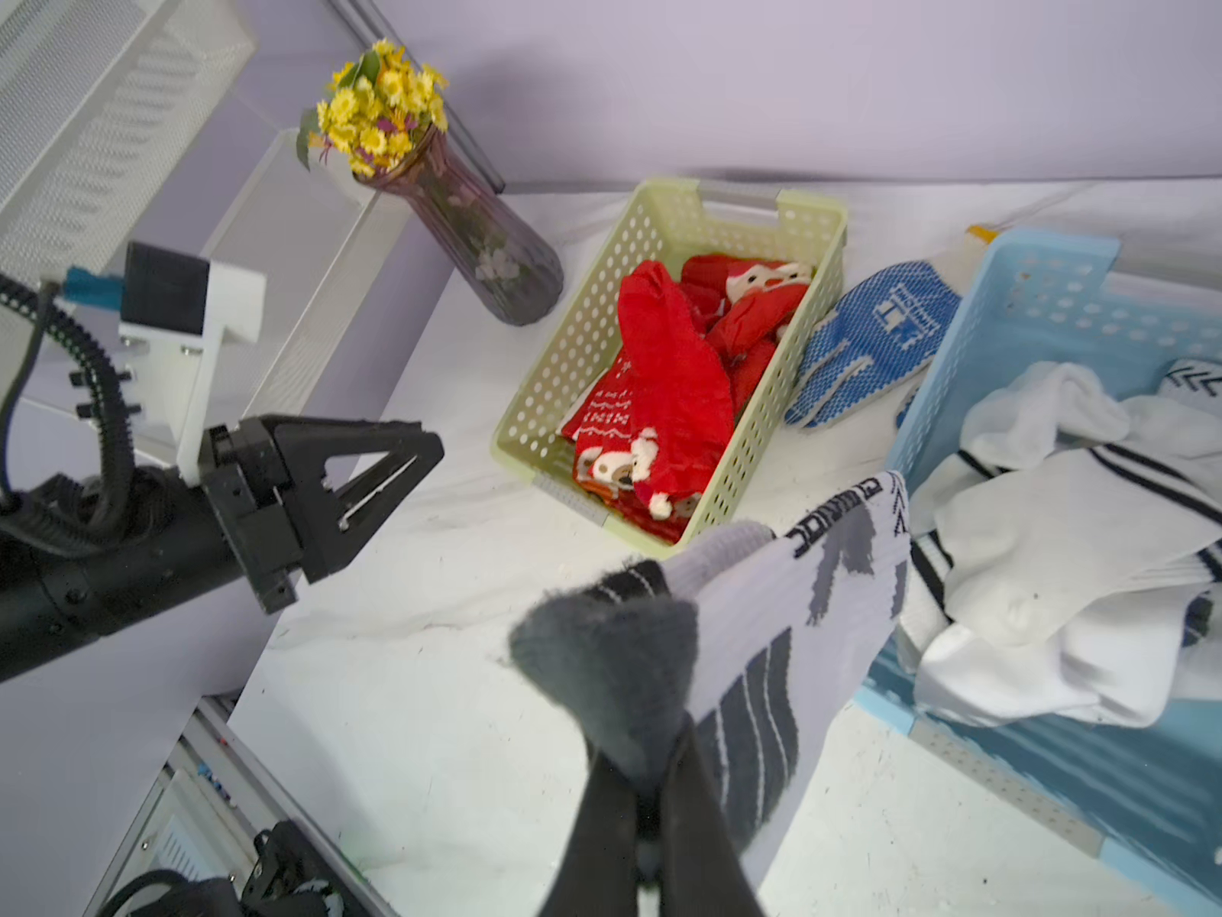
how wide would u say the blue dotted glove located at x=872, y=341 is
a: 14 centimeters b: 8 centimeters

b: 8 centimeters

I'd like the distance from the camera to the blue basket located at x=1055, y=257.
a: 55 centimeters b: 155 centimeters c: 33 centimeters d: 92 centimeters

c: 33 centimeters

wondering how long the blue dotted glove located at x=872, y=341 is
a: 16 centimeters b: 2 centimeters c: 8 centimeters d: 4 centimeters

a: 16 centimeters

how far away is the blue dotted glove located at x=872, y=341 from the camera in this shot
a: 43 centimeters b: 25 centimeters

a: 43 centimeters

